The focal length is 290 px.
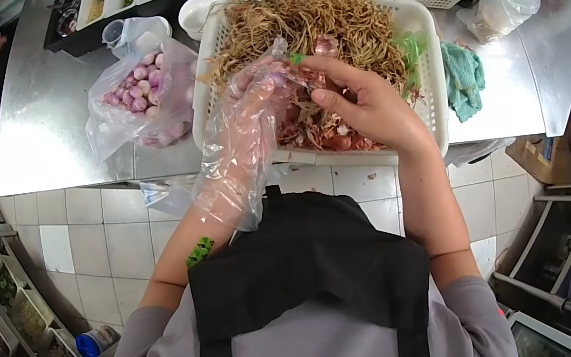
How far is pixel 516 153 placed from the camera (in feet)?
3.694

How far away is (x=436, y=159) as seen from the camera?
277mm

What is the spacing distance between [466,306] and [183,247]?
0.327 m

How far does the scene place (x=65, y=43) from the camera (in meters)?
0.431

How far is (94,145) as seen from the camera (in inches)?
12.14

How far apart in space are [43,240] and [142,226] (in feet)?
2.529

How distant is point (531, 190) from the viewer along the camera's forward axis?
109.8cm

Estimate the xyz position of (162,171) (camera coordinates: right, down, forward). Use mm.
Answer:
(-211, -11, 474)

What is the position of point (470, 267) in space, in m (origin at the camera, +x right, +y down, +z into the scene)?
(0.242, 0.118, 0.312)

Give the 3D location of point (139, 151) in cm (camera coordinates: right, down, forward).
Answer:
(-25.8, -4.6, 47.2)

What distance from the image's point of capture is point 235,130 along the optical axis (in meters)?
0.290

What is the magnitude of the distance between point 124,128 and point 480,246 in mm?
1497

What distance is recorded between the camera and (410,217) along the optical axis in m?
0.335

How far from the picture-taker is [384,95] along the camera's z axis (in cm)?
24.7

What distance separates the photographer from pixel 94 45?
480mm
